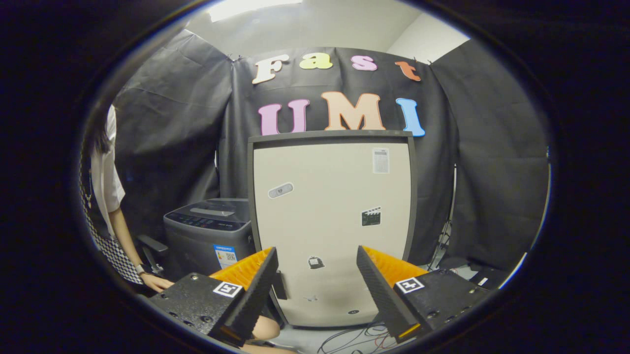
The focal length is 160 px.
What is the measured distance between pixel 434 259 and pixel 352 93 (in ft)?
4.674

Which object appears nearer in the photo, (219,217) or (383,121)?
(219,217)

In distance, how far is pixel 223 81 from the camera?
25.90 inches

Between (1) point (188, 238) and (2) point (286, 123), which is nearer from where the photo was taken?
(1) point (188, 238)

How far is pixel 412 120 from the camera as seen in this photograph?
2.558 feet

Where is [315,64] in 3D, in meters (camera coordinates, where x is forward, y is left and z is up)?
(0.753, 0.023, 0.873)

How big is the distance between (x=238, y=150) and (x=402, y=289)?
925mm

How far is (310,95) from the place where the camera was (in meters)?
0.763

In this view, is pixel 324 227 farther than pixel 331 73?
No

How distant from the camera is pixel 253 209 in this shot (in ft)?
1.011

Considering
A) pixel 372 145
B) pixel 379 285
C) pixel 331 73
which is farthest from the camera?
pixel 331 73

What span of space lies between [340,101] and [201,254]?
964 millimetres

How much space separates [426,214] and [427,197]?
11.9cm

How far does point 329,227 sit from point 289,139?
0.213 m

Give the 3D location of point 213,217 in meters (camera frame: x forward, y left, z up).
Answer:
(0.433, 0.344, -0.125)

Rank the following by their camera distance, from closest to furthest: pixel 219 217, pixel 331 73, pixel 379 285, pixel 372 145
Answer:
pixel 379 285 < pixel 372 145 < pixel 219 217 < pixel 331 73

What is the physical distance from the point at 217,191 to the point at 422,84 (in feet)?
5.217

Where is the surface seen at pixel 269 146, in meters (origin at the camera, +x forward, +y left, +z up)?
(0.302, 0.099, 0.084)

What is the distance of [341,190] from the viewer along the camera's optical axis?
307 mm

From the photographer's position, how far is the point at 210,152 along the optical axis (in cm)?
74.2

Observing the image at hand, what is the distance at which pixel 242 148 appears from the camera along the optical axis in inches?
31.23

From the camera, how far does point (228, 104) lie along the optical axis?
29.45 inches

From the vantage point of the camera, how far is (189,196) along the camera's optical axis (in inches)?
25.71
